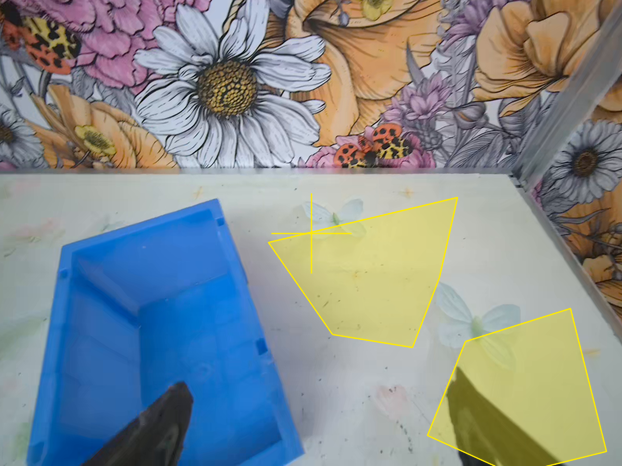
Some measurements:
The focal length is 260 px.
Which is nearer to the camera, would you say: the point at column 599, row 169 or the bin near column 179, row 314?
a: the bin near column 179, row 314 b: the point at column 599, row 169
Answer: a
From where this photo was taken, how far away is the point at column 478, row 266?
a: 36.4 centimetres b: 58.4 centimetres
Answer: a
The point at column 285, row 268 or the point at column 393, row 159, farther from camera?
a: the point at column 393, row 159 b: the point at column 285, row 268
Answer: a
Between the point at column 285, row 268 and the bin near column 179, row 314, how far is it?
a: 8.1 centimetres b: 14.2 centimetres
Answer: b
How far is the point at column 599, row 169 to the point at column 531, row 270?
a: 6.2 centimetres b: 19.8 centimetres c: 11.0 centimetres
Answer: b
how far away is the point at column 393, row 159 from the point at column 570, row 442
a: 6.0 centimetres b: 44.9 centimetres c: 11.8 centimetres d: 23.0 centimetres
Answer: b
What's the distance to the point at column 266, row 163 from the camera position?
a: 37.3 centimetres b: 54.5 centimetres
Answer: b
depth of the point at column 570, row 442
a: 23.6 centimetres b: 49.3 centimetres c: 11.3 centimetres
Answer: a
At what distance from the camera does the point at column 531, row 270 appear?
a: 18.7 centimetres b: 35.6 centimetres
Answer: b
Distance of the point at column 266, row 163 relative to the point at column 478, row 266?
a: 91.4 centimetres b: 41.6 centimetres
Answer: b
